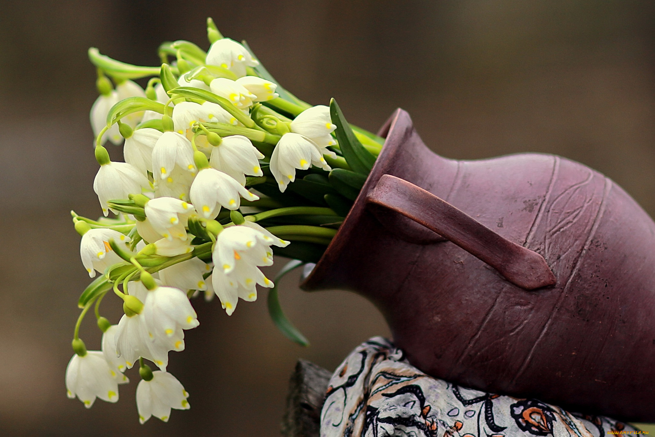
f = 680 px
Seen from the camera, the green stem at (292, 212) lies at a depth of 262mm.
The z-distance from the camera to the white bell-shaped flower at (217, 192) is 213mm.
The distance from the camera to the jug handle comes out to 238mm.
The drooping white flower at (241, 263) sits 211mm from the camera.
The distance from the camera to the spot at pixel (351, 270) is 269mm.
